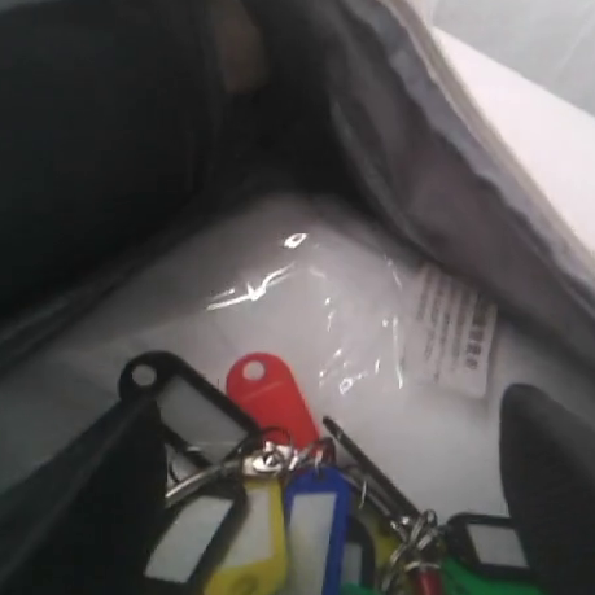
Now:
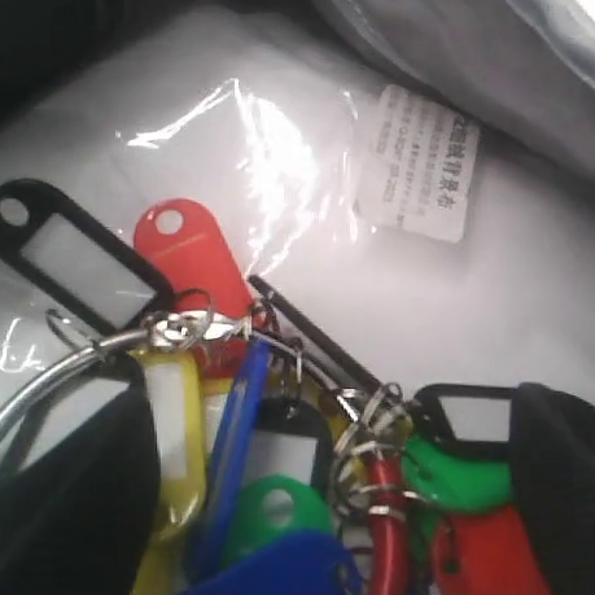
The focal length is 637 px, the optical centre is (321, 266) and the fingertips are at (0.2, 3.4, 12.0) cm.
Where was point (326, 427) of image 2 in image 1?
[369, 537]
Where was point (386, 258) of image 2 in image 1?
[426, 406]
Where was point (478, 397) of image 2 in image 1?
[497, 526]
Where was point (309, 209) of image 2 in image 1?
[363, 363]
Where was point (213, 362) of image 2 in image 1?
[288, 483]
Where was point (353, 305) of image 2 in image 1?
[395, 442]
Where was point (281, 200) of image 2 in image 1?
[341, 355]
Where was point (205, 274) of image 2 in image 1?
[282, 414]
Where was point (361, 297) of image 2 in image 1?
[402, 436]
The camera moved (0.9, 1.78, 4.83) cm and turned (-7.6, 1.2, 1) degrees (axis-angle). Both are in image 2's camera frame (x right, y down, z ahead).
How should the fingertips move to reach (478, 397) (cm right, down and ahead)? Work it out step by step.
In image 1: (497, 526)
Lens distortion: too large to triangulate
Depth by eye: about 14.8 cm
Right of the camera = (x - centre x) * depth / focal length = (478 - 321) * 14.8 / 637 = 3.6 cm
Down from the camera = (y - centre y) * depth / focal length = (397 - 266) * 14.8 / 637 = 3.0 cm
From the fingertips = (right, down, depth) - fingertips = (3.6, 3.0, 14.8) - (0.2, 3.4, 12.0) = (3.4, -0.4, 2.8) cm
Between the fingers? no
